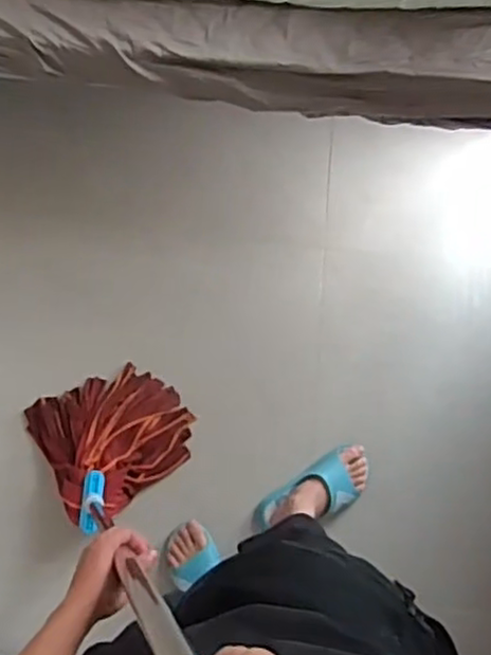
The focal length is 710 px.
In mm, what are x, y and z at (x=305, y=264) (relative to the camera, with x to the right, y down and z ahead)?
(135, -152, 1670)

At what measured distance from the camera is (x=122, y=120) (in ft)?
5.72

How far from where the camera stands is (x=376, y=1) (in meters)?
1.17

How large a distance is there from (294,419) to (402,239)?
1.700ft

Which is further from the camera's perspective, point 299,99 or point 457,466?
point 457,466

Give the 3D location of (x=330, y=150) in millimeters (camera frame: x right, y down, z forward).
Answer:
(200, -428, 1707)

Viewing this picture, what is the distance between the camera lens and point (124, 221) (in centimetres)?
177.7

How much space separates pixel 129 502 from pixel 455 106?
38.64 inches

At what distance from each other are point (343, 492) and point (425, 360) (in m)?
0.39

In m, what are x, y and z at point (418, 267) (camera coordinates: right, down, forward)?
(0.402, -0.147, 1.711)

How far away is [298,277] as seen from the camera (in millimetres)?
1671

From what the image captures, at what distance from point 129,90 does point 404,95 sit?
772mm

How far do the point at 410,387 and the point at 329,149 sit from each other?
1.933ft

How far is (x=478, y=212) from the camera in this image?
175.5cm

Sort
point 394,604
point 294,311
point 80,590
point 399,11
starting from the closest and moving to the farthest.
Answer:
point 394,604
point 80,590
point 399,11
point 294,311

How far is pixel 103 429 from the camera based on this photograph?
1.46 meters

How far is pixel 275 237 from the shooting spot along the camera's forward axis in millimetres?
1696

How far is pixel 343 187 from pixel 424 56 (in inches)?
20.99

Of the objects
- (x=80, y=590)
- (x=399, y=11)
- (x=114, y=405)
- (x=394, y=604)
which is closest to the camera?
(x=394, y=604)

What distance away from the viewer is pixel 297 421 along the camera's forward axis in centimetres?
152.6

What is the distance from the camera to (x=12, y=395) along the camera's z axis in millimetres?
1619

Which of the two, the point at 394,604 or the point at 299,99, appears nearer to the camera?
the point at 394,604

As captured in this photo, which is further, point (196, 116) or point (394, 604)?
point (196, 116)
